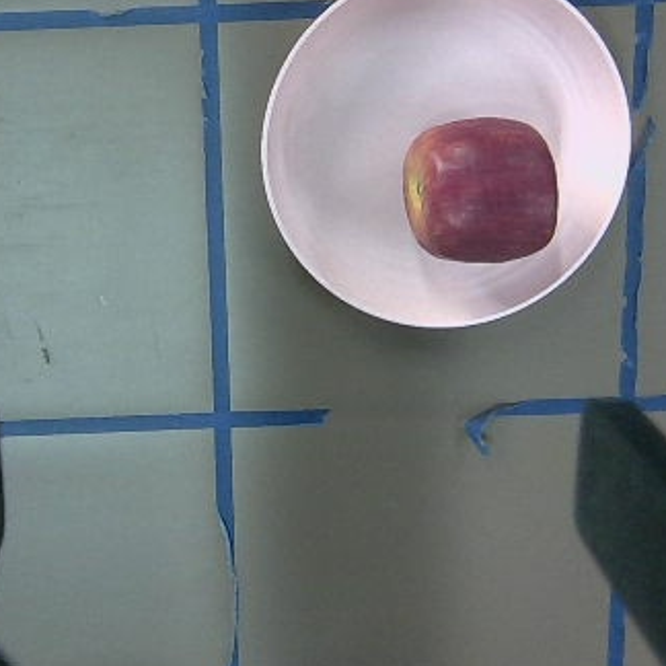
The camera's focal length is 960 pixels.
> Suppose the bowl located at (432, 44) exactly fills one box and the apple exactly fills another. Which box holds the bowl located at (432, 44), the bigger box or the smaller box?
the bigger box
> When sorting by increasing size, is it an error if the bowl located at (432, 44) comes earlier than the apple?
yes
